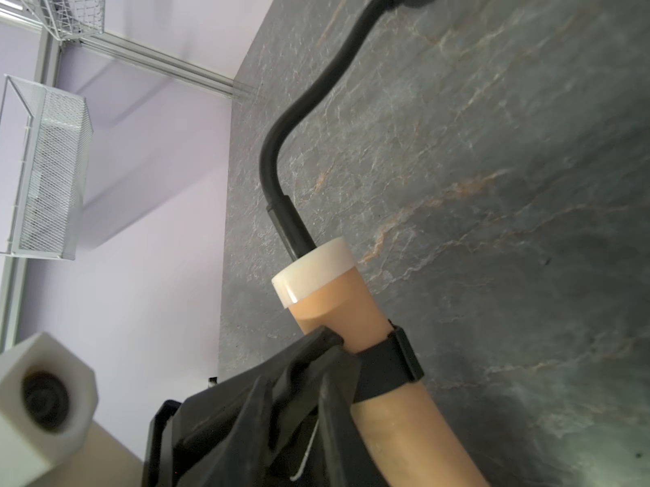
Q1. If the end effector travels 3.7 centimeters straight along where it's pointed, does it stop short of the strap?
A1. no

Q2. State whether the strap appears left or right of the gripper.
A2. right

